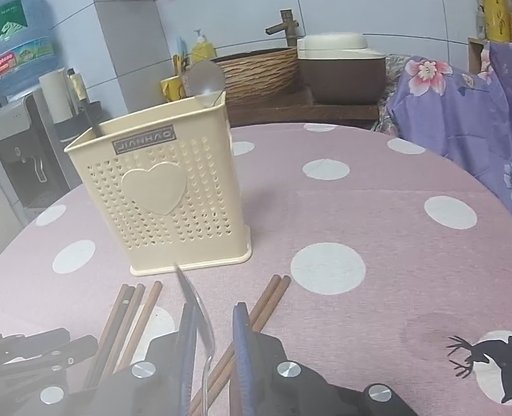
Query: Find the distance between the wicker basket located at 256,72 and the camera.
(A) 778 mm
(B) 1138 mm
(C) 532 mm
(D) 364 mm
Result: A
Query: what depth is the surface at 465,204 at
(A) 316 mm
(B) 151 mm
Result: A
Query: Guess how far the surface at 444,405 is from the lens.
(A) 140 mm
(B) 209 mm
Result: A
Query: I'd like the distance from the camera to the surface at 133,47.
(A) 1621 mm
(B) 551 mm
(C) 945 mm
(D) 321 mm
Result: C
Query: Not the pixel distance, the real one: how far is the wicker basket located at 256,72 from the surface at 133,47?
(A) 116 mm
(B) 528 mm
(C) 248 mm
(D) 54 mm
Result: B
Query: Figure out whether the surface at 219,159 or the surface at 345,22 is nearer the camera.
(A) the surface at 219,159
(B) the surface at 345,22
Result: A
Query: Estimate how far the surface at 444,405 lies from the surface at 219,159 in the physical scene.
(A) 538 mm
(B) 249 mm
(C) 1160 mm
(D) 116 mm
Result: B
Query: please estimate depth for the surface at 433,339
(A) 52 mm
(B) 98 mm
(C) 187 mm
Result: C
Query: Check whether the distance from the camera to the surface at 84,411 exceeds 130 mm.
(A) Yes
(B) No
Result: B
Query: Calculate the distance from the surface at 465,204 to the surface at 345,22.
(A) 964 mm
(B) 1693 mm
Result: A
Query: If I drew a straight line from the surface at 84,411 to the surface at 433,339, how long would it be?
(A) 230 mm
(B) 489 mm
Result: A
